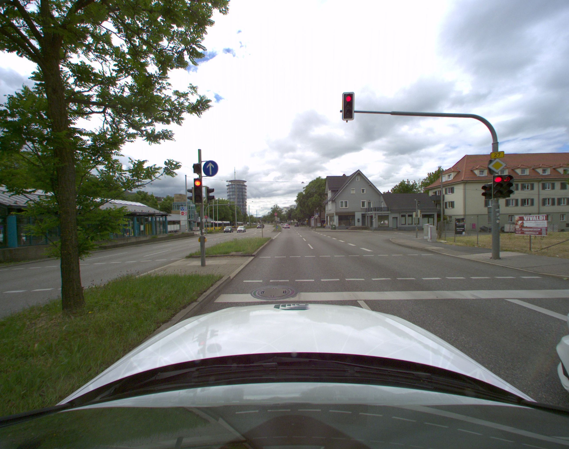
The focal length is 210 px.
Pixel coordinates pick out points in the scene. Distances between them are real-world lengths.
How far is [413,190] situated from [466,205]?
12.5 meters

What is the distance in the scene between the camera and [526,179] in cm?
3899

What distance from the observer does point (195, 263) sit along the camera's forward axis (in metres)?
8.45

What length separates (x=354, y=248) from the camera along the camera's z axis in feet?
41.4

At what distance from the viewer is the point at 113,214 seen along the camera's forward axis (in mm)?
3381

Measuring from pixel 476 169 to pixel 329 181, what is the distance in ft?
89.9

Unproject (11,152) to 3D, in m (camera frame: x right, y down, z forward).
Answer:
(-3.46, -0.88, 2.66)

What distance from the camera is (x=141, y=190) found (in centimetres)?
369

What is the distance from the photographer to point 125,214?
3.62m

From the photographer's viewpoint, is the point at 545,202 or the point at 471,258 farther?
the point at 545,202

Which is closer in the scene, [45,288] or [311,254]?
[45,288]

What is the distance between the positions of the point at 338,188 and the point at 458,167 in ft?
80.1

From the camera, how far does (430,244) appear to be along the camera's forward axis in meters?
13.1

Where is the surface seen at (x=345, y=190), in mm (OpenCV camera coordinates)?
(11648, -6635, 43625)

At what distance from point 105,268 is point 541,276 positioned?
14.4m

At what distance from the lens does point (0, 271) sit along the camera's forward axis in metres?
9.28

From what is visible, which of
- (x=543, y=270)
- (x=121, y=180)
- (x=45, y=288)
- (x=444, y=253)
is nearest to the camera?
(x=121, y=180)

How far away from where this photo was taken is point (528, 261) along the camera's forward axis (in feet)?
24.4

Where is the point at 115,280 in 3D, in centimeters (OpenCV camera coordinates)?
(-425, 141, 524)

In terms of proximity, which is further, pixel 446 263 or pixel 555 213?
pixel 555 213

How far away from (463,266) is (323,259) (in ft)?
15.9

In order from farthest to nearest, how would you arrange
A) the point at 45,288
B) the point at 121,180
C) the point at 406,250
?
the point at 406,250 > the point at 45,288 > the point at 121,180

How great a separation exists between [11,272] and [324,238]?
778 inches
